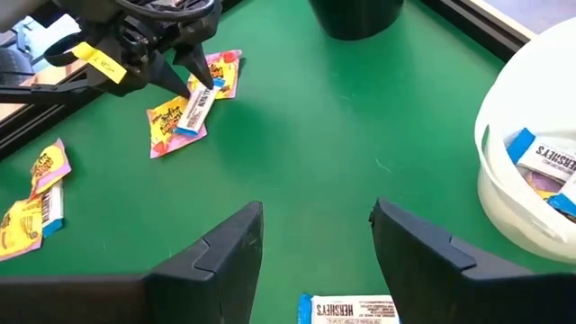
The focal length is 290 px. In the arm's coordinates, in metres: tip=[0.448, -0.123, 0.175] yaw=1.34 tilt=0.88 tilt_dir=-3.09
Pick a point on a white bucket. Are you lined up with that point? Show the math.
White bucket: at (531, 171)
Going straight down, the gripper lands at: (367, 270)
Error right in the picture ≈ 0.141 m
Error up in the picture ≈ 0.071 m
Picture right, in the arm's axes = (cos(yaw), sin(yaw)) = (cos(1.34), sin(1.34)) = (0.229, 0.973)
Picture up, in the arm's axes = (-sin(yaw), cos(yaw)) = (-0.973, 0.229)
Move = error right × picture right + error up × picture up = 0.141 × (0.229, 0.973) + 0.071 × (-0.973, 0.229) = (-0.037, 0.153) m
Target = tip + move = (0.448, -0.123) + (-0.037, 0.153) = (0.411, 0.030) m
Length of the move = √((-0.037)² + 0.153²) = 0.157 m
Lined up (within 0.02 m)? 0.157 ≥ 0.02, so no
